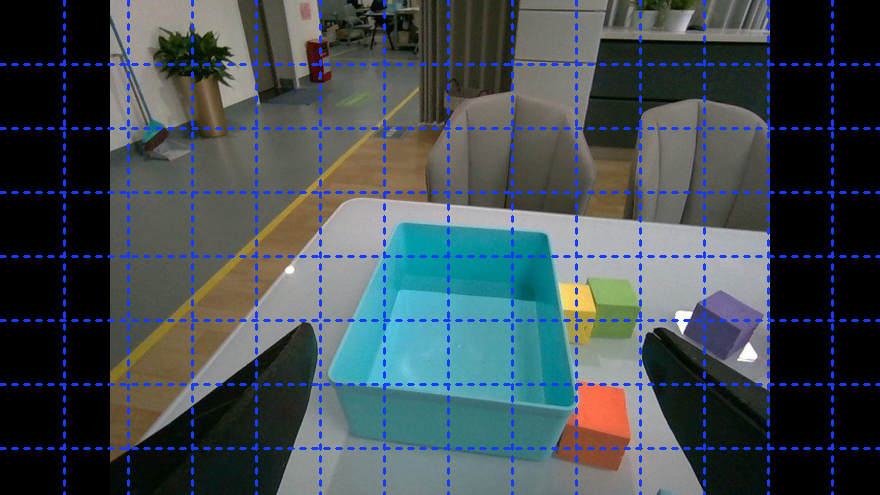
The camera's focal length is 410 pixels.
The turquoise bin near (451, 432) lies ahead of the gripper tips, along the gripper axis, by 18.9 centimetres.
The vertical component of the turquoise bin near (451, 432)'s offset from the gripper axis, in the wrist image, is 29.2 centimetres down.
